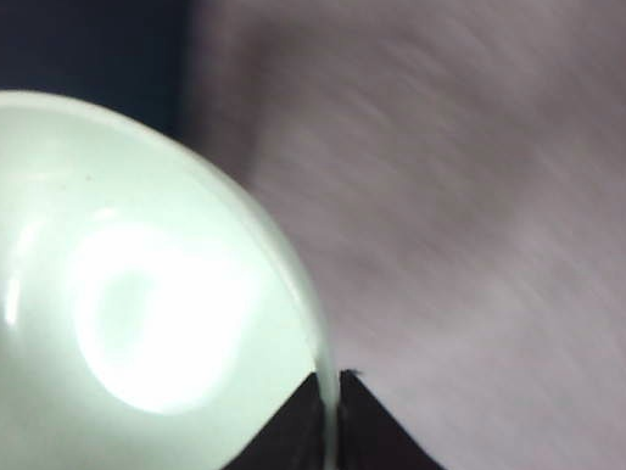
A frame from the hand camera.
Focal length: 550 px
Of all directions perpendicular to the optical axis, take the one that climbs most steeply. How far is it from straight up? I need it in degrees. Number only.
76
